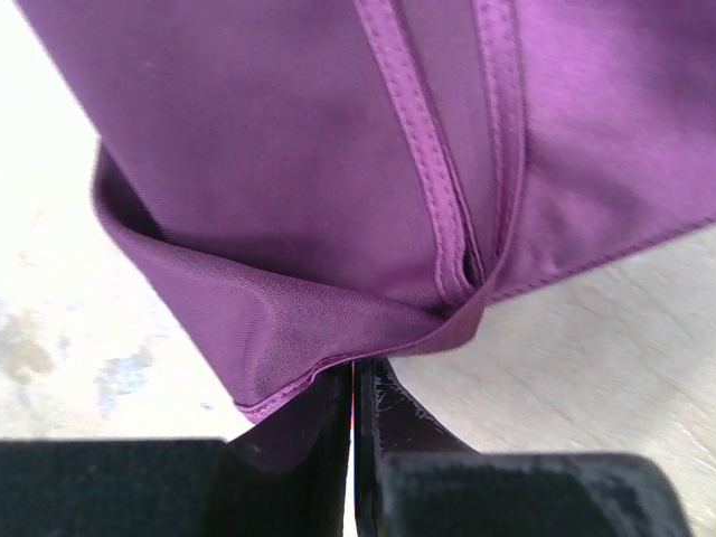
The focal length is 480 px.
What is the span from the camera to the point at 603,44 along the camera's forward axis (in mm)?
101

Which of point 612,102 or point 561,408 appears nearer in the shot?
point 612,102

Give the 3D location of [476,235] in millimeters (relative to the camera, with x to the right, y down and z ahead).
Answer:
(29, -8, 118)

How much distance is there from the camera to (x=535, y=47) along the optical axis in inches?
4.10

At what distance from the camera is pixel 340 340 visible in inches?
4.92

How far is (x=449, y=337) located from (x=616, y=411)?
0.214ft

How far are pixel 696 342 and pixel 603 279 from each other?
0.03 meters

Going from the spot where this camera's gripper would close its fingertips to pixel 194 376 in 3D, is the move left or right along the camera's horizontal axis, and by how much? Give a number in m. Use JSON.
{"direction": "left", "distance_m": 0.058}

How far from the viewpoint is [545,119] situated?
10.9 centimetres

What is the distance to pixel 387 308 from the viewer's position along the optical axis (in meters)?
0.12

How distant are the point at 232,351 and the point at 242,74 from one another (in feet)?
0.25

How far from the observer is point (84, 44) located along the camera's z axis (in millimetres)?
116

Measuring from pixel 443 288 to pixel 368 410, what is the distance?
0.04 metres

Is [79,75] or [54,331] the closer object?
[79,75]

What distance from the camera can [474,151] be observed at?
111 mm

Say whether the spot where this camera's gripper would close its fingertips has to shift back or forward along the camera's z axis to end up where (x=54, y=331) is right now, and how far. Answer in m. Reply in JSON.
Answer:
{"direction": "forward", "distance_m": 0.026}

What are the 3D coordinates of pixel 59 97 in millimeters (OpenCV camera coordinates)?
(-81, -46, 135)

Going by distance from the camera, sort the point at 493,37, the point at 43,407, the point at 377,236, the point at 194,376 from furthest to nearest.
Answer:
the point at 43,407
the point at 194,376
the point at 377,236
the point at 493,37

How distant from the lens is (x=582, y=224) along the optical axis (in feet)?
0.39

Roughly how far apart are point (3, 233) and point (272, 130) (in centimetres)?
10.2

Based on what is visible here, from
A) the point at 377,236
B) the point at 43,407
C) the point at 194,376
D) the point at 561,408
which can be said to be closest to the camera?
the point at 377,236

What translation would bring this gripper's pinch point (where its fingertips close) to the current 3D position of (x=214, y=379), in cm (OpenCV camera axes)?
(-5.1, 1.2, 2.0)

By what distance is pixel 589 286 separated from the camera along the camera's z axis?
0.419 feet

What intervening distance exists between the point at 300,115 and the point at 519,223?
0.06 metres

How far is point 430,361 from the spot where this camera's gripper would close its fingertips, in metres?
0.02

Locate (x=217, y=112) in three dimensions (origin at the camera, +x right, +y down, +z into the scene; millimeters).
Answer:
(-34, -38, 120)
